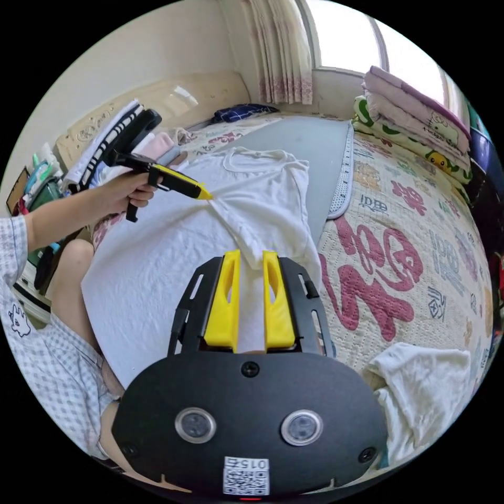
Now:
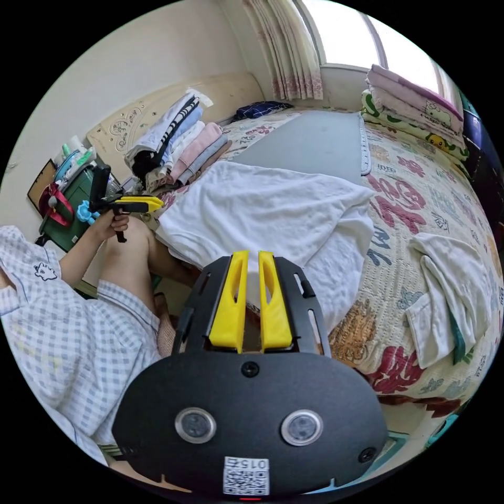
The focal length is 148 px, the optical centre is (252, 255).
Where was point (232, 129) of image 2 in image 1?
[199, 136]
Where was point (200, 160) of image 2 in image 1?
hidden
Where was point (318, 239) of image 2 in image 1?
hidden
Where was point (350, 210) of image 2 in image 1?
hidden
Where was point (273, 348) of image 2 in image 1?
on the gripper
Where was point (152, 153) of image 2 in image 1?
[78, 186]
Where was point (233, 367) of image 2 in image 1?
on the gripper
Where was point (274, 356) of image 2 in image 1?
on the gripper
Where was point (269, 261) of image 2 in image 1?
moved
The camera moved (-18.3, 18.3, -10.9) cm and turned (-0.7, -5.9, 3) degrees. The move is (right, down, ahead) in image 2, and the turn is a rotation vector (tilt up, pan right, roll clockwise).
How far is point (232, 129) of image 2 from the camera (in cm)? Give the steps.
Match in image 1: (199, 136)
Lens distortion: too large to triangulate
Estimated depth ≈ 101.4 cm
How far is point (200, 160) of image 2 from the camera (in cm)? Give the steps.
Match in image 1: hidden, so can't triangulate
Estimated depth ≈ 63.3 cm
